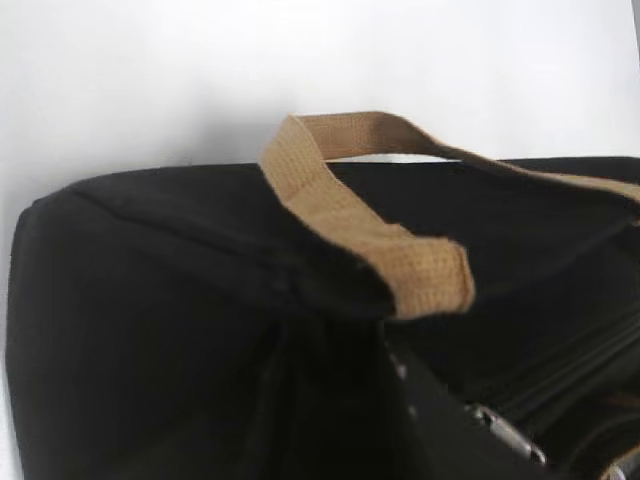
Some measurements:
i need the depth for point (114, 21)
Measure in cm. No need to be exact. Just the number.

25

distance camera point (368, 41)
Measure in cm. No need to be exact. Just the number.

34

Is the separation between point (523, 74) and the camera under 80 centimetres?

yes

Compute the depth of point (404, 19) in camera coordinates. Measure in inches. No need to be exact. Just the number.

14

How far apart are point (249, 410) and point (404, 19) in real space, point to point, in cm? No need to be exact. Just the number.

34

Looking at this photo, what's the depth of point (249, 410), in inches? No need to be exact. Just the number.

3

